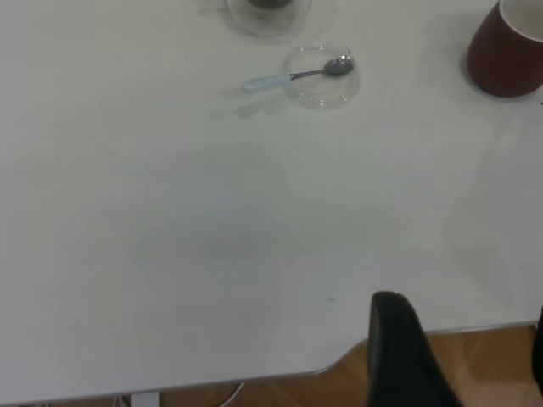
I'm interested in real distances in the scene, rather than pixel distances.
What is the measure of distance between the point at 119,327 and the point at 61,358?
0.170 feet

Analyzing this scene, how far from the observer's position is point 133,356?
449 millimetres

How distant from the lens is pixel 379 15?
62.7cm

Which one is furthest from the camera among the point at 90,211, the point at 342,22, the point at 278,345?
the point at 342,22

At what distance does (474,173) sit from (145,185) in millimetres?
336

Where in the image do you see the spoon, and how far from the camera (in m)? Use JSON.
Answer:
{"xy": [298, 77], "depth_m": 0.580}

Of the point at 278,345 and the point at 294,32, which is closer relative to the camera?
the point at 278,345

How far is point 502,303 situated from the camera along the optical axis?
1.595 feet

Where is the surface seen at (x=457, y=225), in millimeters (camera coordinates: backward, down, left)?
(-516, 16, -178)

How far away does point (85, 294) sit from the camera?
1.536 ft

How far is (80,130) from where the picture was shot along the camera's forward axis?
53.8 cm

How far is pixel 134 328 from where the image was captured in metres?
0.46

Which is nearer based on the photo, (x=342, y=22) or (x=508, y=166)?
(x=508, y=166)

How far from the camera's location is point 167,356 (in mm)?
451

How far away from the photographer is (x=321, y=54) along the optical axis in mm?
596

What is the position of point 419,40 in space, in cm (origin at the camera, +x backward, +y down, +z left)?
(-61.4, -19.9, -16.7)

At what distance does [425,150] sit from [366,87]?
9.8cm

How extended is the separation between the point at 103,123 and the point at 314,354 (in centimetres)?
31.6
